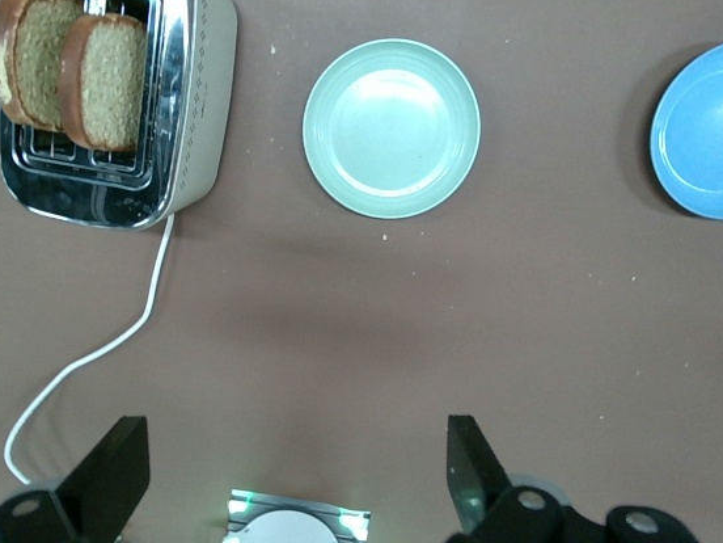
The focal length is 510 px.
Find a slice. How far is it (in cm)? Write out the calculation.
Position in the image: (105, 51)
Edges: (96, 148), (107, 13)
Size in pixels = √((107 - 96)² + (148 - 13)²) = 135 px
True size ≈ 10.2 cm
Depth = focal length × true size / size in pixels = 510 × 10.2 / 135 = 38.5 cm
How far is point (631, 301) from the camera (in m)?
0.627
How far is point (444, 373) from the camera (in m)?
0.654
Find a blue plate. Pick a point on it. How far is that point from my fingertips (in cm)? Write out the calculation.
Where the fingertips would meet: pixel (299, 425), depth ≈ 16.4 cm
Blue plate: pixel (698, 135), depth ≈ 56.9 cm
Forward = object depth - fingertip depth = 56.9 - 16.4 = 40.5 cm
Right of the fingertips ≈ 42.5 cm
Down from the fingertips ≈ -17.3 cm
Total distance = √(forward² + right² + down²) = √(40.5² + 42.5² + (-17.3)²) = 61.2 cm
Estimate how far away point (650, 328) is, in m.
0.634
